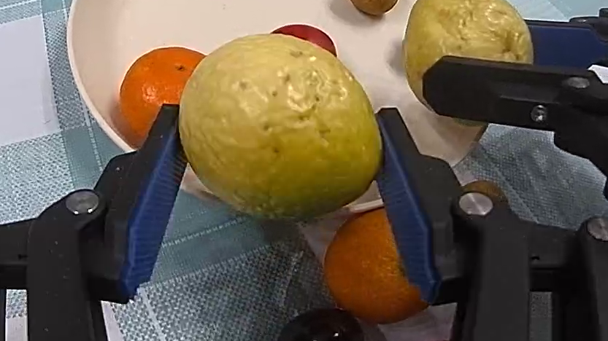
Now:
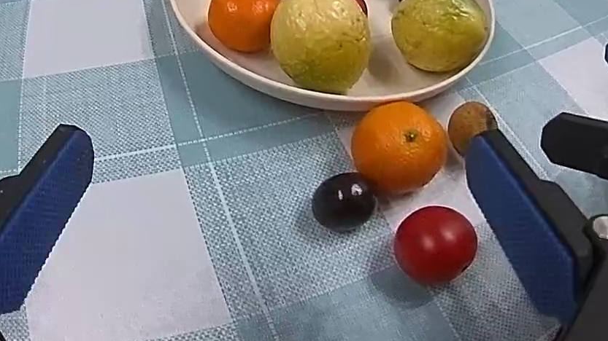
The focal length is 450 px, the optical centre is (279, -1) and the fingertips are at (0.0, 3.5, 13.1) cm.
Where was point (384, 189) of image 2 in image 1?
[370, 319]
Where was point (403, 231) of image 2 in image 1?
out of view
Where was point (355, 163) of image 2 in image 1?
[331, 290]
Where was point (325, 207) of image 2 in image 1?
out of view
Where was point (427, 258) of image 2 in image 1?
out of view
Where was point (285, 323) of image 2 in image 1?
out of view
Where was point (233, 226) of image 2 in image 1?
out of view
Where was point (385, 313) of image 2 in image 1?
out of view
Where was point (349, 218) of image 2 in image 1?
out of view
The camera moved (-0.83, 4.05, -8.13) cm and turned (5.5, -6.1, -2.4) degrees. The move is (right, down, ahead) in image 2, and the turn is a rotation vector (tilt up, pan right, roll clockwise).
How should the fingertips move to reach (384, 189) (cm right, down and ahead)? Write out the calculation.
In image 1: (370, 319)
Lens distortion: too large to triangulate
Depth ≈ 19.6 cm
Right of the camera ≈ 5.0 cm
Down from the camera ≈ 9.0 cm
Offset = (right, down, depth) − fingertips = (5.0, 9.0, 19.6) − (0.0, 3.5, 13.1) = (5.0, 5.5, 6.5) cm
If I closed now, would that point be between the fingertips? no
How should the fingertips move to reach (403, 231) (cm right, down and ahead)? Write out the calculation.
In image 1: out of view, so can't triangulate
Depth ≈ 17.0 cm
Right of the camera ≈ 5.4 cm
Down from the camera ≈ 10.0 cm
Offset = (right, down, depth) − fingertips = (5.4, 10.0, 17.0) − (0.0, 3.5, 13.1) = (5.4, 6.5, 3.9) cm
If I closed now, would that point be between the fingertips? no
